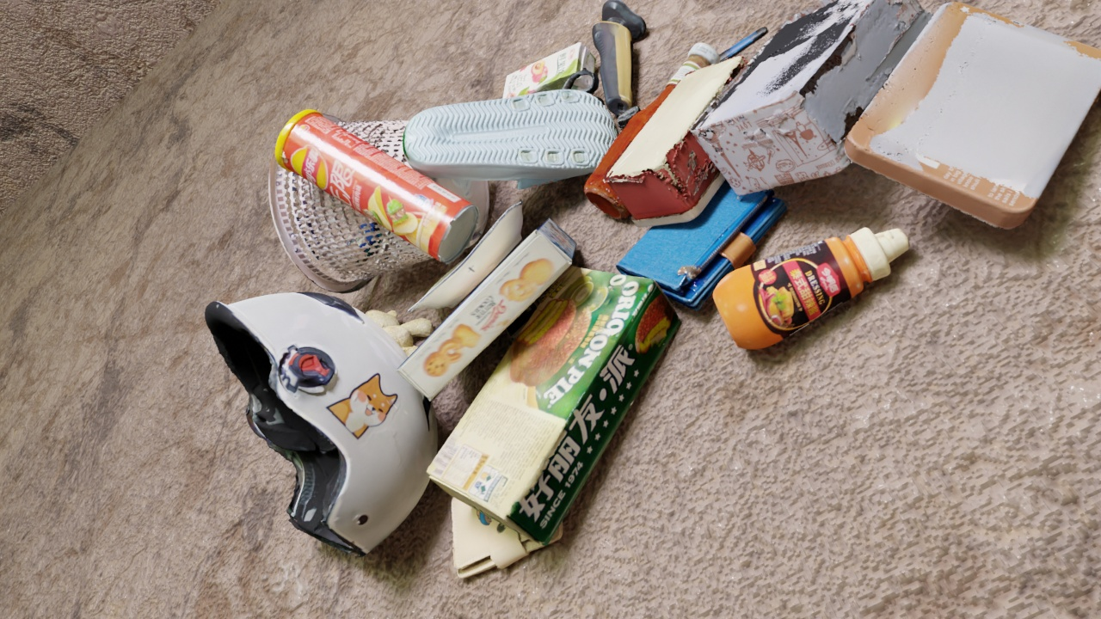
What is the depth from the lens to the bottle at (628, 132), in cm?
82.8
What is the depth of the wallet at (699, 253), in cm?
72.2
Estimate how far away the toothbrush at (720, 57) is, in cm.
87.4
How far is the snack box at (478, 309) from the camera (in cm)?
76.6
